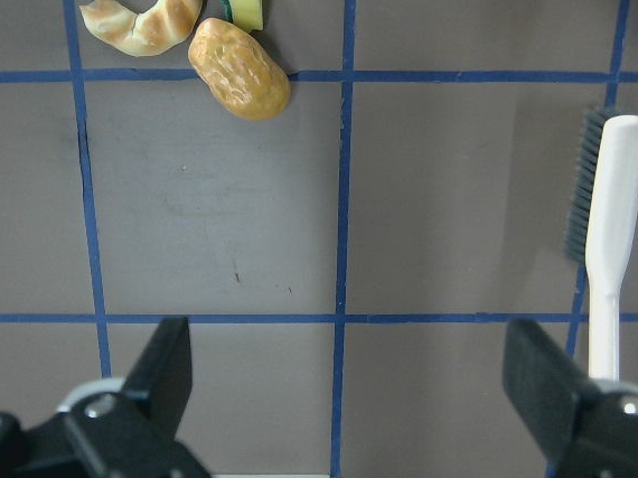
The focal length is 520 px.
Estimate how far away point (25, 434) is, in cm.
9.7
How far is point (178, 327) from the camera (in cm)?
13.2
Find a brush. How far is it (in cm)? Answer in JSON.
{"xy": [616, 141], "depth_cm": 42.1}
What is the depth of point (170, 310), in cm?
50.3
